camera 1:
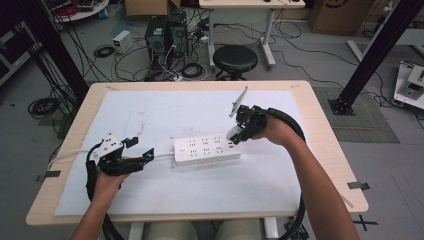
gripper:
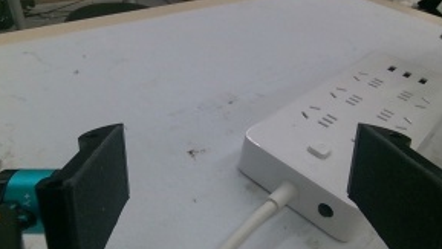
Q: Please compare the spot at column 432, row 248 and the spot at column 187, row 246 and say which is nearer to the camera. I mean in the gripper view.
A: The spot at column 432, row 248.
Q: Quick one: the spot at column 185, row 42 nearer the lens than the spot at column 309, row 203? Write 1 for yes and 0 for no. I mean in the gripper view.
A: 0
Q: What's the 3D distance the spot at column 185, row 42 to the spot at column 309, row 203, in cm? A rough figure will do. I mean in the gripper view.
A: 26 cm.
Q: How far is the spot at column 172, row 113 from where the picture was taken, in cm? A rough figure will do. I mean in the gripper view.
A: 28 cm.
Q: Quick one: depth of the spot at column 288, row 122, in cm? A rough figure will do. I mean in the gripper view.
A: 23 cm.
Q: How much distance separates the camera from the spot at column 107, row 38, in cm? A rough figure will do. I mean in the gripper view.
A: 38 cm.
